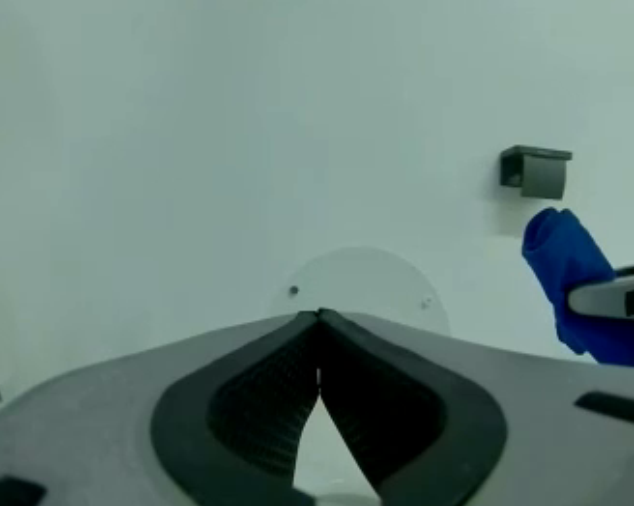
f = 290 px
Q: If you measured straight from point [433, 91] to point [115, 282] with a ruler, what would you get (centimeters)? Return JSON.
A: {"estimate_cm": 107.6}
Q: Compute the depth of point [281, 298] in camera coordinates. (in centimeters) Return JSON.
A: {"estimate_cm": 54.5}
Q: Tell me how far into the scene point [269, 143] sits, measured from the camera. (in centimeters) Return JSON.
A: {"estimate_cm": 83.6}
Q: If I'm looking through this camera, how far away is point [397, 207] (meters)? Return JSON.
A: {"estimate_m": 0.808}
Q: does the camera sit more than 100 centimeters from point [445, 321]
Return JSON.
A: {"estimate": false}
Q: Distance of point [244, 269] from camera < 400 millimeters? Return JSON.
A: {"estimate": false}
